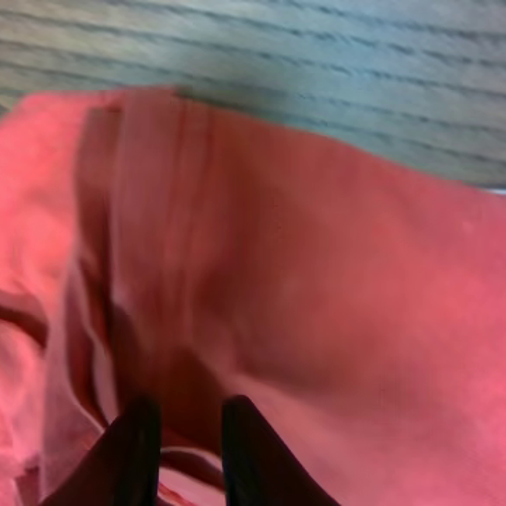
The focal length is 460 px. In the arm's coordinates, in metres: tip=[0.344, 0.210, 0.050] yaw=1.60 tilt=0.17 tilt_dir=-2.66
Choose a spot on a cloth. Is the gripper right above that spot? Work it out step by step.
Cloth: at (159, 248)
Where the gripper would land: (198, 340)
Error right in the image ~ -0.010 m
Error up in the image ~ 0.026 m
Image right, in the arm's axes = (cos(yaw), sin(yaw)) = (cos(1.60), sin(1.60)) = (-0.029, 1.000)
Image up, in the arm's axes = (-sin(yaw), cos(yaw)) = (-1.000, -0.029)
Move = error right * image right + error up * image up = -0.010 * (-0.029, 1.000) + 0.026 * (-1.000, -0.029) = (-0.026, -0.011) m
Goal = tip + move = (0.344, 0.210) + (-0.026, -0.011) = (0.318, 0.199) m
Distance to move = sqrt((-0.026)**2 + (-0.011)**2) = 0.028 m
Lined up (within 0.02 m)? 0.028 >= 0.02, so no
